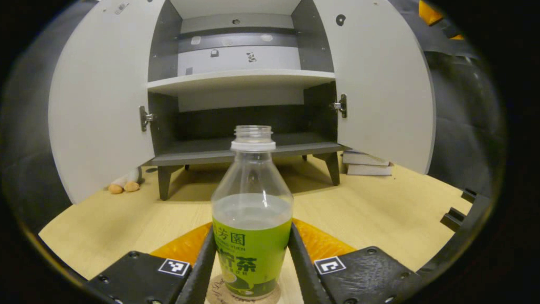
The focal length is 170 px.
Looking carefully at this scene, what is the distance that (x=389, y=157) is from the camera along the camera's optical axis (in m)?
0.234

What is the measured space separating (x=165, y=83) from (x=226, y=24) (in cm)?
46.1

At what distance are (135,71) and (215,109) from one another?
334 millimetres

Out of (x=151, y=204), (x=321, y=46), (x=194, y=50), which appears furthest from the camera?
(x=194, y=50)

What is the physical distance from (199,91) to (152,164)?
0.285 m

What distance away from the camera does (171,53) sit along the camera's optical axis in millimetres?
400

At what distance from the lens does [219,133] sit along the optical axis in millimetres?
565

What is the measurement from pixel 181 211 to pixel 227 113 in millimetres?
390

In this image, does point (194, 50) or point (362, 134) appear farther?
point (194, 50)

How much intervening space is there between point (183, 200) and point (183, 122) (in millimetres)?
309

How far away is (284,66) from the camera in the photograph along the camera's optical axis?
0.572m

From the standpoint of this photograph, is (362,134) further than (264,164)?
Yes

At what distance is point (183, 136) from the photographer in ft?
1.745

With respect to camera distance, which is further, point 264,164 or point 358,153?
point 358,153

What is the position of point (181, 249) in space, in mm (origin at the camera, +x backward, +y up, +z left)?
(-85, -77, 58)

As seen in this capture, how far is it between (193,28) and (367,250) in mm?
817

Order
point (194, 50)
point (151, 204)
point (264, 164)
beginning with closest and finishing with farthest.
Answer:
1. point (264, 164)
2. point (151, 204)
3. point (194, 50)

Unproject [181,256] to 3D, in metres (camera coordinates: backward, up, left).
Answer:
(-0.075, -0.076, 0.053)

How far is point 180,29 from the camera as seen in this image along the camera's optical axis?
422mm

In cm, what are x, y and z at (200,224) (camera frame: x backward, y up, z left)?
(-28.5, -16.8, 13.5)

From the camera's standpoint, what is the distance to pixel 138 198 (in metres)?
0.345

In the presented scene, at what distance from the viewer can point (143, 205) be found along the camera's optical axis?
0.319 metres

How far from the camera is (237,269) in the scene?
0.334ft
